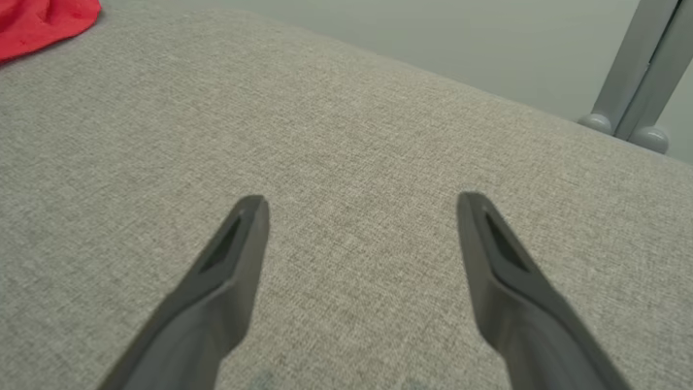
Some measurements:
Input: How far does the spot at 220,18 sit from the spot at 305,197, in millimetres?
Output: 194 mm
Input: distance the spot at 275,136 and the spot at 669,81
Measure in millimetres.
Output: 446 mm
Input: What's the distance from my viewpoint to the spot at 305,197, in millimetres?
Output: 187 mm
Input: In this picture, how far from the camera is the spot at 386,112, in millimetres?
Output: 244 mm
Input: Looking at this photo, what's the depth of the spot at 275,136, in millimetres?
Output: 218 mm
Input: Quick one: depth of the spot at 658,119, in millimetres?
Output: 499 mm
